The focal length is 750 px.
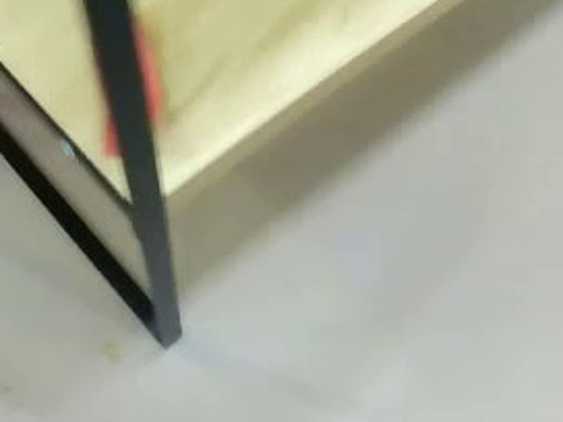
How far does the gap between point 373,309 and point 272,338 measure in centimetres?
5.5

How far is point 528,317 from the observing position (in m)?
0.390

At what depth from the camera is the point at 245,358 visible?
367 millimetres

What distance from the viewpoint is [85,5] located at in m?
0.131

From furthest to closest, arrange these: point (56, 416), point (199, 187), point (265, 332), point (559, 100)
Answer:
point (559, 100) → point (265, 332) → point (56, 416) → point (199, 187)

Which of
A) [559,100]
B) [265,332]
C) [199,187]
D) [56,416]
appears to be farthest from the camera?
[559,100]

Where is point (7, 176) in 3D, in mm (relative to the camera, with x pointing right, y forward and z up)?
(-149, 395, 22)

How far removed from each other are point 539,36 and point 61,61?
13.34 inches

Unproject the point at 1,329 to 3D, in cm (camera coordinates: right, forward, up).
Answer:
(-14.2, 36.0, -5.9)

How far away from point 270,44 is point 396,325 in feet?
0.613

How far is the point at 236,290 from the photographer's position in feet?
1.247

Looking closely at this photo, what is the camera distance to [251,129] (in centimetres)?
23.3

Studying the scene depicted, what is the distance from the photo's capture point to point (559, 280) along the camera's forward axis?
40.1cm

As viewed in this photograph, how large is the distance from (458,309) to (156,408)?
165mm

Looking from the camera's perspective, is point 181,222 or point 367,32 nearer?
point 367,32

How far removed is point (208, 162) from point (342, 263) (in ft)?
0.581

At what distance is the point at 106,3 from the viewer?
13.2cm

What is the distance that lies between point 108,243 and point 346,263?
4.89 inches

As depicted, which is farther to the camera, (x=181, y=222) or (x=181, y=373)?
(x=181, y=222)

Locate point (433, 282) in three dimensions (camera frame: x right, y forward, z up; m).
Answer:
(0.081, 0.393, -0.036)

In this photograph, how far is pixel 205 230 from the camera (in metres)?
0.392

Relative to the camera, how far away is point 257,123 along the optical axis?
0.233 metres

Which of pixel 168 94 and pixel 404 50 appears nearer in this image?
pixel 168 94
